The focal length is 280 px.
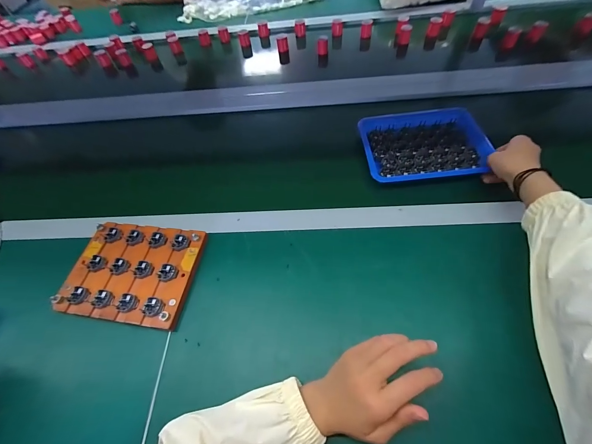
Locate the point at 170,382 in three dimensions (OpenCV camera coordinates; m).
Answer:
(-0.156, 0.200, 0.348)

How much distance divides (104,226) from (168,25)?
94.5 centimetres

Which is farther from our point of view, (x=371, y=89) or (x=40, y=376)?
(x=371, y=89)

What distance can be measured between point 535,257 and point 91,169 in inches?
66.72

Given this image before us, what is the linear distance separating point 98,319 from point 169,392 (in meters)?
0.147

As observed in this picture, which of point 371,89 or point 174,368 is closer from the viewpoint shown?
point 174,368

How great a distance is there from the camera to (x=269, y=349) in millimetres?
364

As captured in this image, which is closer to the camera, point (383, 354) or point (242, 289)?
point (383, 354)

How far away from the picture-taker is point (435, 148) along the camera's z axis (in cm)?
52.0

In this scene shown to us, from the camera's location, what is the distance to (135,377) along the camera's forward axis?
0.354 meters

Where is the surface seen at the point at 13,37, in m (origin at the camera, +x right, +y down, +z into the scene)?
(-0.959, -0.628, 0.950)

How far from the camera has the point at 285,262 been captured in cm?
42.0

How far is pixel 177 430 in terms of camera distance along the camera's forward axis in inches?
10.75

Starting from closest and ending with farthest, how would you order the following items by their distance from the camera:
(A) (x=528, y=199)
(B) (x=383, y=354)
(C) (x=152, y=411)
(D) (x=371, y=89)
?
(B) (x=383, y=354), (C) (x=152, y=411), (A) (x=528, y=199), (D) (x=371, y=89)

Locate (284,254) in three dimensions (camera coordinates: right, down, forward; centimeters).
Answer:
(-1.8, 4.9, 42.5)

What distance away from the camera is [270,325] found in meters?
0.379

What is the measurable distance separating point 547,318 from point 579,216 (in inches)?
4.39

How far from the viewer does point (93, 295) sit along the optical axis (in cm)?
40.0

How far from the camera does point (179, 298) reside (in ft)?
1.280

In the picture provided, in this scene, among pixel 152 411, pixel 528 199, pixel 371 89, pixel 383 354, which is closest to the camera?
pixel 383 354

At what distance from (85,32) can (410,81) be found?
1.201 m

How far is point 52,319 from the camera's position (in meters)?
0.389

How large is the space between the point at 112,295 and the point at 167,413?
17.7 cm
